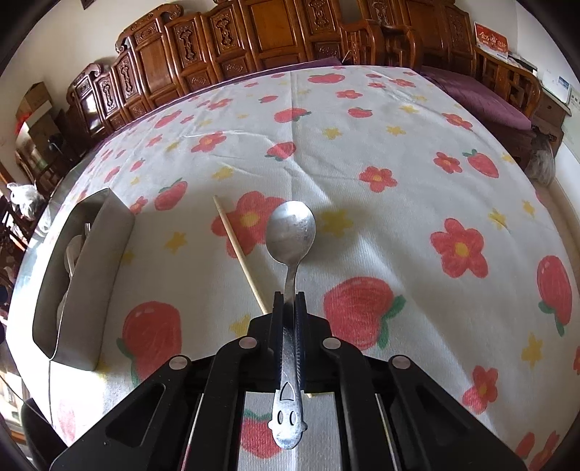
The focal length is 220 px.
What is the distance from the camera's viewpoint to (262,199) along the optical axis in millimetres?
203

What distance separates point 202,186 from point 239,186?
0.163ft

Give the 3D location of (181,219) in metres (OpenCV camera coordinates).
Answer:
(-0.112, -0.027, 0.213)

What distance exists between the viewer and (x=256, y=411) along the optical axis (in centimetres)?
11.1

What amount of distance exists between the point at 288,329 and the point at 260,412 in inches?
2.58

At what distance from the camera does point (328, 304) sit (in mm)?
141

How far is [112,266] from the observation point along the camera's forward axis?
0.188 m

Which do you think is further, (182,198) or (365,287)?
(182,198)

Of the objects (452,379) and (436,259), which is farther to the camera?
(436,259)

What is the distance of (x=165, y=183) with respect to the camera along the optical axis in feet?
0.847

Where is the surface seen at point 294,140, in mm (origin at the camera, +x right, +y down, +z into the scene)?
(7, -123, 246)

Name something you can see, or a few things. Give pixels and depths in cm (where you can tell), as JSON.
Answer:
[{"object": "pale wooden chopstick", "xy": [240, 253], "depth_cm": 17.4}, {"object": "tray", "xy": [90, 282]}, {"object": "metal spoon", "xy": [290, 234], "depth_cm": 15.4}]

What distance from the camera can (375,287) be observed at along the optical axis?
14.1cm

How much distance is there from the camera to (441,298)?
4.91 inches

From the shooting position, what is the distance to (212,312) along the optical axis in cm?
15.3

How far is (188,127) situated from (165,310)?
0.348 meters

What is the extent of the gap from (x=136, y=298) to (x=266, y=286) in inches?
5.17

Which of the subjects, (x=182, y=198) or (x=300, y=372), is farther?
(x=182, y=198)
